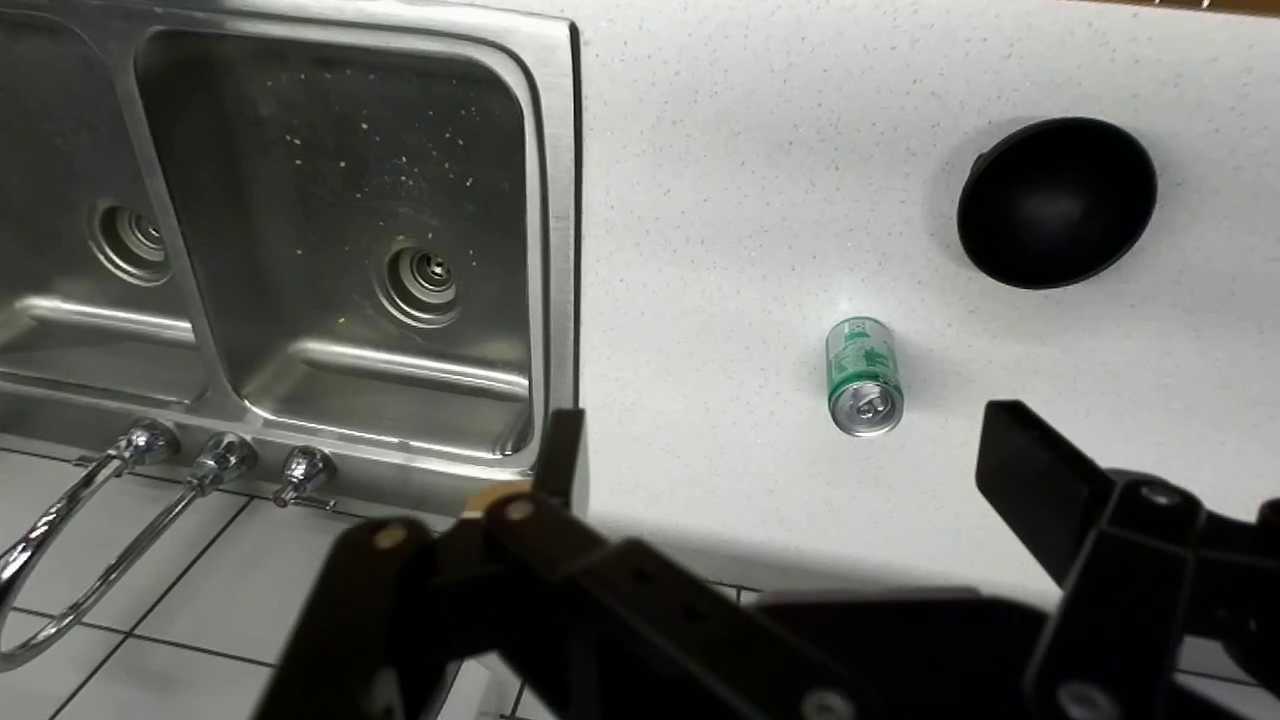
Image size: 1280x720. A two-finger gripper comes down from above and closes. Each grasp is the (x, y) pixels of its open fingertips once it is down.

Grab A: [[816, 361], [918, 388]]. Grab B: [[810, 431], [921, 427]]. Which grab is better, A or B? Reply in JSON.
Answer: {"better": "A", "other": "slips"}

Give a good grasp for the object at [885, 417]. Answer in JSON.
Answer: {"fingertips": [[815, 392], [914, 382]]}

